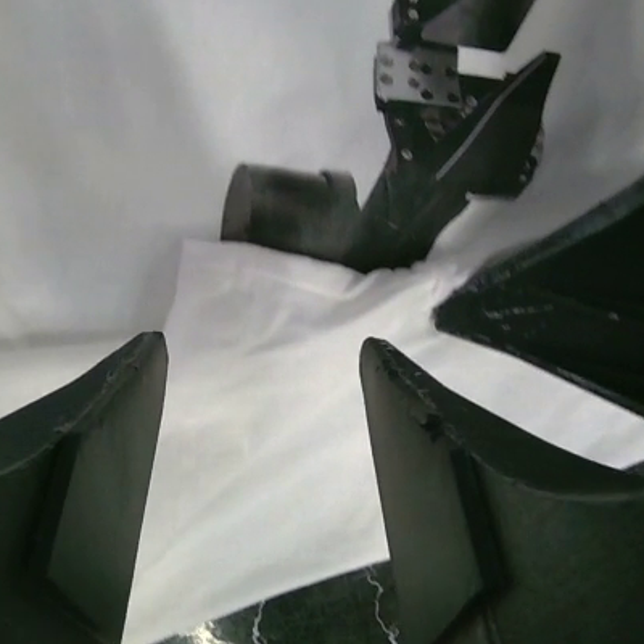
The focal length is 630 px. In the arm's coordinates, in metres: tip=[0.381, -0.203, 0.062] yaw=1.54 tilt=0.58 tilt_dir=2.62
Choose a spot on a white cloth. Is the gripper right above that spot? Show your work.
White cloth: at (263, 504)
Going straight down, the gripper lands at: (217, 282)
Gap right in the picture ≈ 0.015 m
Gap up in the picture ≈ -0.086 m
Picture right, in the arm's axes = (cos(yaw), sin(yaw)) = (cos(1.54), sin(1.54)) = (0.031, 1.000)
Picture up, in the arm's axes = (-sin(yaw), cos(yaw)) = (-1.000, 0.031)
Move = gap right * picture right + gap up * picture up = 0.015 * (0.031, 1.000) + (-0.086) * (-1.000, 0.031) = (0.086, 0.012) m
New position = tip + move = (0.381, -0.203) + (0.086, 0.012) = (0.467, -0.191) m
Distance to move = sqrt(0.086^2 + 0.012^2) = 0.087 m
Lined up (within 0.02 m)? 0.087 >= 0.02, so no
